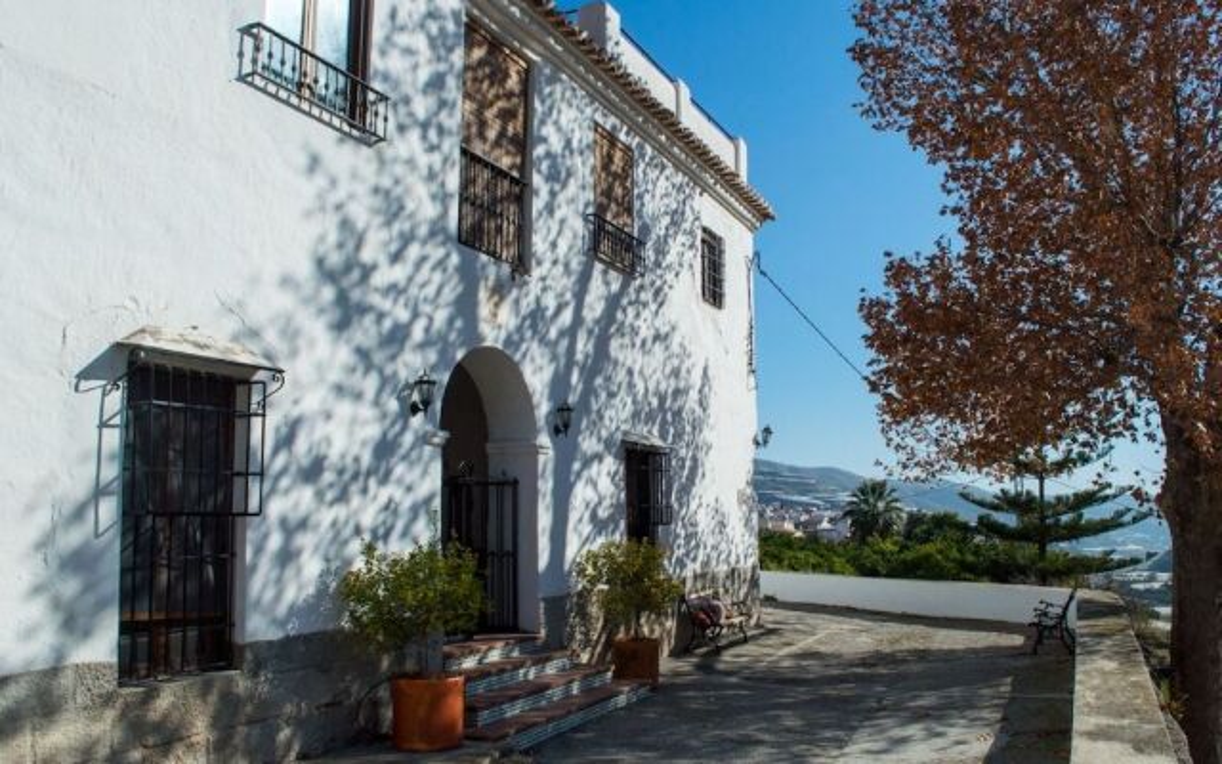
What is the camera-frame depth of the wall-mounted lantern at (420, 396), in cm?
771.1
